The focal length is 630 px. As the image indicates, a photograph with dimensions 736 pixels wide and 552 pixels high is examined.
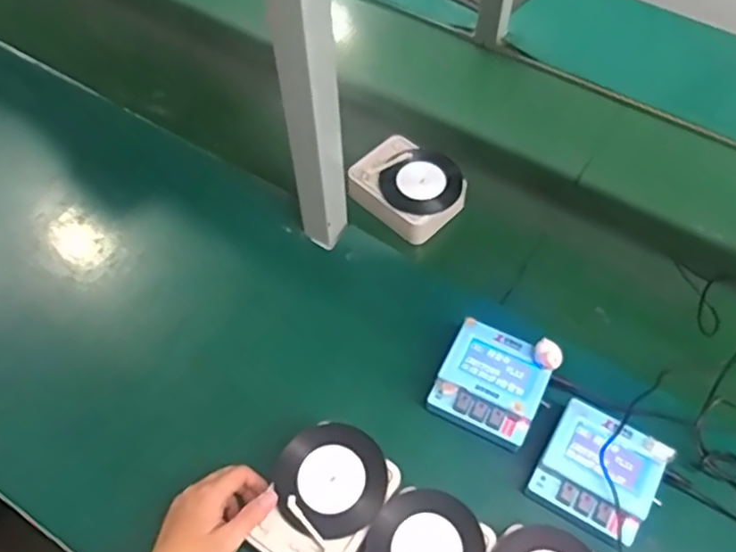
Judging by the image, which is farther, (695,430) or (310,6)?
(695,430)

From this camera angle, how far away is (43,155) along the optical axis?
49.58 inches

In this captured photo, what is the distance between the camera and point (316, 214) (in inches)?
28.29

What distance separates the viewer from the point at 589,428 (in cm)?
59.0

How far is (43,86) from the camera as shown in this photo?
1155 mm

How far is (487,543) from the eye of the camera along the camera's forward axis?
0.548m

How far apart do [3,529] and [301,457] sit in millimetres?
1041

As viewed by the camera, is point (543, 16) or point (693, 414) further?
point (543, 16)

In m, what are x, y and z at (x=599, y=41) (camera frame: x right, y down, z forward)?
(0.351, -0.354, 0.938)

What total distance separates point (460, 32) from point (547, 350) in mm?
591

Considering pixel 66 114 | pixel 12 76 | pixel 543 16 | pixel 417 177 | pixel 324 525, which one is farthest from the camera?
pixel 66 114

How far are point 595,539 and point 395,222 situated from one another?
1.319 ft

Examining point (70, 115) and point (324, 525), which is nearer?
point (324, 525)

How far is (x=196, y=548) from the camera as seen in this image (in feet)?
1.774

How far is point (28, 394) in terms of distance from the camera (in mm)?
771

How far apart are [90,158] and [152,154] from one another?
0.406ft

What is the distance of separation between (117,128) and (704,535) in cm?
123.2

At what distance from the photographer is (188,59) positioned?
1222 millimetres

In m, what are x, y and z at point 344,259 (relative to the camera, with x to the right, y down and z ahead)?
(-0.027, -0.020, 0.759)

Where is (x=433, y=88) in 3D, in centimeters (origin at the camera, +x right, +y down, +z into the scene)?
(10.5, -29.9, 100.5)

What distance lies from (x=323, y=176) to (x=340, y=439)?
0.877 feet

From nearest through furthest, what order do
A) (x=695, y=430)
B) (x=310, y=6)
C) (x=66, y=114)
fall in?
(x=310, y=6), (x=695, y=430), (x=66, y=114)

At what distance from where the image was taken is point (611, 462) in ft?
1.888
